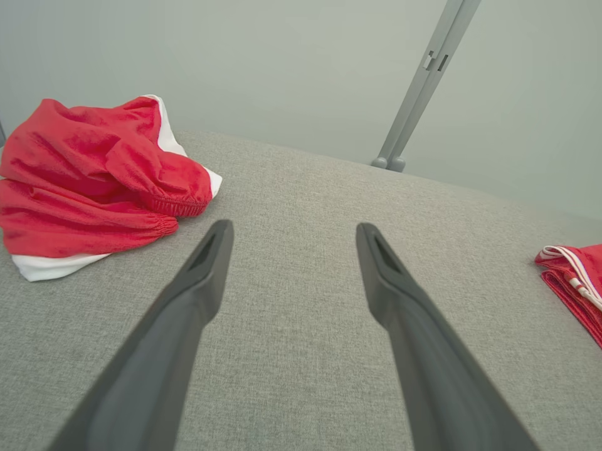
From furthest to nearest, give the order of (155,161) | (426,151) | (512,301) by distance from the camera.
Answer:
(426,151) > (512,301) > (155,161)

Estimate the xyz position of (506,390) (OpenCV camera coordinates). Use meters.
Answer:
(0.158, 0.127, 0.240)

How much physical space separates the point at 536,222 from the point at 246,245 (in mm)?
445

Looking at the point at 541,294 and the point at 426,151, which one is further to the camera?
the point at 426,151

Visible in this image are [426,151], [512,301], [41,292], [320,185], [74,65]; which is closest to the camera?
[41,292]

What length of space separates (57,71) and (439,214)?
0.800 m

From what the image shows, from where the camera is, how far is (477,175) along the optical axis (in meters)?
0.856

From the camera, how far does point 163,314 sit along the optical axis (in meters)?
0.068

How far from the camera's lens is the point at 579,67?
0.674 metres

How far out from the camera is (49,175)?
218mm

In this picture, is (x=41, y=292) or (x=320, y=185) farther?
(x=320, y=185)

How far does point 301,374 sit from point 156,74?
2.198 feet

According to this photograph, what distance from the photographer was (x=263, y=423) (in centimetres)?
18.7

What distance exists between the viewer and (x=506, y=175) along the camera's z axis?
0.860m

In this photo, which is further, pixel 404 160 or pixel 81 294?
pixel 404 160

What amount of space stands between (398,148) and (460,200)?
0.361 metres

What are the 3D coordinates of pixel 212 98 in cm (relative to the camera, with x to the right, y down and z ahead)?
(-19.8, -28.6, 66.5)

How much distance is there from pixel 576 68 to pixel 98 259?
38.26 inches

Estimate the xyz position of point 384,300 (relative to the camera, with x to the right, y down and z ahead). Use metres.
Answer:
(0.022, 0.020, 0.081)

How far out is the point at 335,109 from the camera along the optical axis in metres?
0.700

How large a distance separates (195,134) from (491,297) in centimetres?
39.8

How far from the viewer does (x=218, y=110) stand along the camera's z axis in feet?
2.248

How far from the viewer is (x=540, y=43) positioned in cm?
63.9
